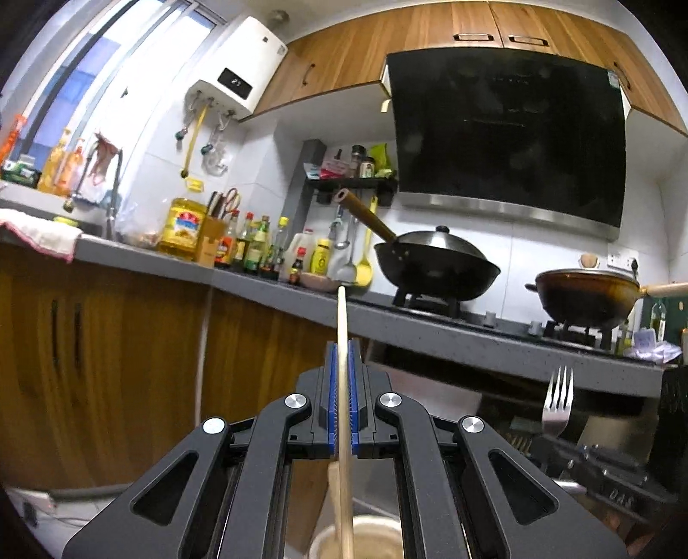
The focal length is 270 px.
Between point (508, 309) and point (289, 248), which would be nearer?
point (508, 309)

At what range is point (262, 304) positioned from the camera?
1.830 feet

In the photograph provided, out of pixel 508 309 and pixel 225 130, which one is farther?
pixel 225 130

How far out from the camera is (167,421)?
56.2 centimetres

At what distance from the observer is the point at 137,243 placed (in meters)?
0.744

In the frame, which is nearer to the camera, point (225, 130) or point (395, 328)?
point (395, 328)

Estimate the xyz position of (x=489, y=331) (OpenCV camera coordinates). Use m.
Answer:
(0.225, 0.072, 0.361)

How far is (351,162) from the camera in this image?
1058 mm

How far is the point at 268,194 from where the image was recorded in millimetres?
1142

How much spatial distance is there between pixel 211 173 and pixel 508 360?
1340mm

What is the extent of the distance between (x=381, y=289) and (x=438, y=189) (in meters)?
0.445

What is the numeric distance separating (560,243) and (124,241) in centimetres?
156.3

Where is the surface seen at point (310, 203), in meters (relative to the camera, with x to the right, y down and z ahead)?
(-0.170, -0.404, 1.272)

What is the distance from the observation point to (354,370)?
0.323ft

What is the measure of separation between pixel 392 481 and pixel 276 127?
1369mm

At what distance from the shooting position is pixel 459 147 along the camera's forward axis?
0.765 metres

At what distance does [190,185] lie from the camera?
91.4 centimetres

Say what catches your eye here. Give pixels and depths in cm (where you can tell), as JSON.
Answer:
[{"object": "grey countertop", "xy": [452, 331], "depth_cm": 33.6}, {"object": "single wooden chopstick", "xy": [343, 326]}, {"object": "black wok", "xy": [434, 266], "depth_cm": 57.8}]
